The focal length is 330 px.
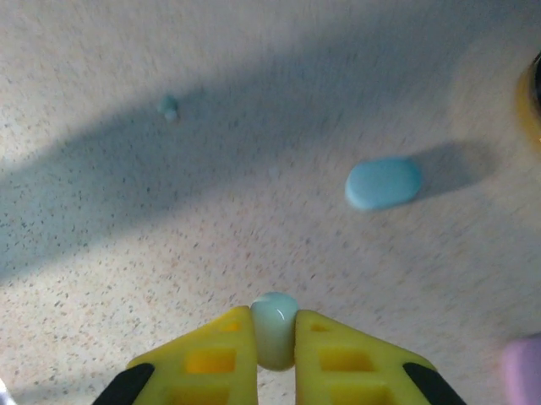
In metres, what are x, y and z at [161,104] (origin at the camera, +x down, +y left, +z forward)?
(-0.101, 0.110, 0.326)

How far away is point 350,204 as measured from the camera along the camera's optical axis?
11.38 inches

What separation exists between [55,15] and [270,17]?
26.2 centimetres

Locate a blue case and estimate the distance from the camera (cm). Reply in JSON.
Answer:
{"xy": [382, 182], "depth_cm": 26.6}

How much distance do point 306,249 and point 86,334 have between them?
0.645 feet

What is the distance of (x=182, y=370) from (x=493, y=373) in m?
0.266

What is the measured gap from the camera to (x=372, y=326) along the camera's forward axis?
0.256 meters

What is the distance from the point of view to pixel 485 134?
29.9 cm

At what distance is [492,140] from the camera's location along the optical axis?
0.972ft

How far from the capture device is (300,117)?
0.321 metres

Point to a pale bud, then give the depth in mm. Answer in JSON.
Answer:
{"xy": [275, 319], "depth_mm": 86}

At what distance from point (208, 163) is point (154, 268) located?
0.353 ft

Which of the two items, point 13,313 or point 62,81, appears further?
point 62,81

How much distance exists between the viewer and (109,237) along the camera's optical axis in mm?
299

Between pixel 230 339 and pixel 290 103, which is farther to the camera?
pixel 290 103

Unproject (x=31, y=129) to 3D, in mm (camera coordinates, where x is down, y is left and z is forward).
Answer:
(-81, 253, 345)

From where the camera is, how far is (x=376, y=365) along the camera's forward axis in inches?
2.50

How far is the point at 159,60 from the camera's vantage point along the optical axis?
0.360m

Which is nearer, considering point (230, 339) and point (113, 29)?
point (230, 339)
